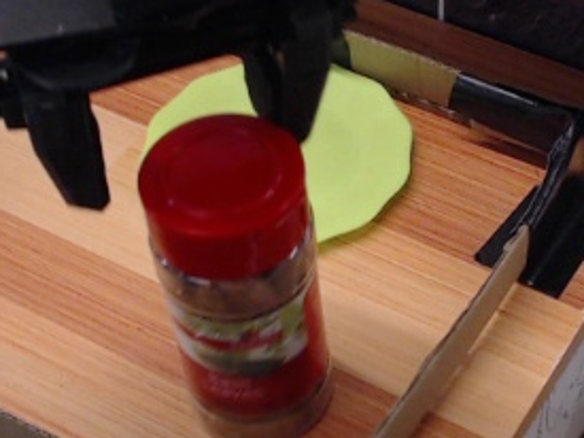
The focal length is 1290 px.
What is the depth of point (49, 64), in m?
0.309
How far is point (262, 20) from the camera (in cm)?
33.0
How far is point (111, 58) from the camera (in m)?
0.319
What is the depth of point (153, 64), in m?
0.326
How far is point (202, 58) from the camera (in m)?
0.332
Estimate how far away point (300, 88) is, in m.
0.343
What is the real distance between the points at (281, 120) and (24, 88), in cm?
7.5
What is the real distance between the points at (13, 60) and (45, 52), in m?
0.008
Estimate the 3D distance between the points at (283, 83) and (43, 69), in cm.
6.3
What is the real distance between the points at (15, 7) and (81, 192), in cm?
5.7
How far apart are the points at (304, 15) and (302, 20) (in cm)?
0.1
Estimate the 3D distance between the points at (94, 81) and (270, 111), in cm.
5.9
